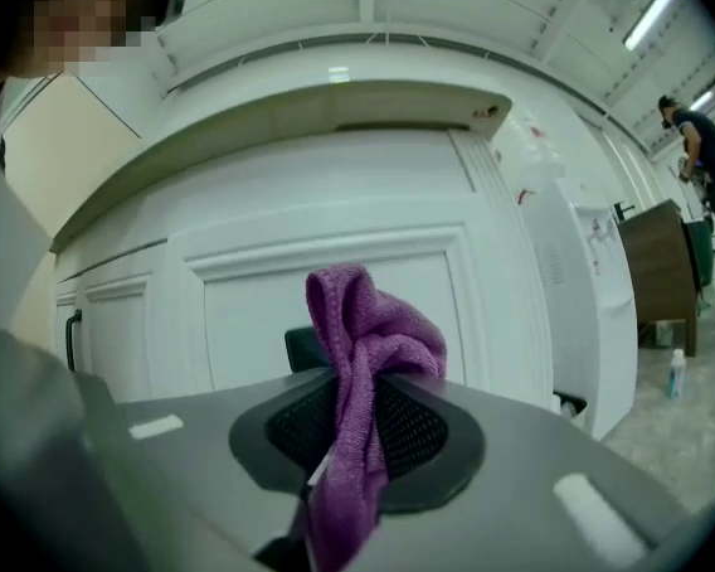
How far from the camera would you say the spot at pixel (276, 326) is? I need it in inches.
Approximately 5.2 in.
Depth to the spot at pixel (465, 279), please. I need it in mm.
Approximately 134 mm.
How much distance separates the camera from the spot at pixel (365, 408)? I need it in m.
Approximately 0.092 m.
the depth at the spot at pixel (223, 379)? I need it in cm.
Approximately 12.8 cm.
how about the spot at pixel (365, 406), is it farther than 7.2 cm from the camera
Yes.
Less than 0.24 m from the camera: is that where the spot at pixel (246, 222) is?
Yes.
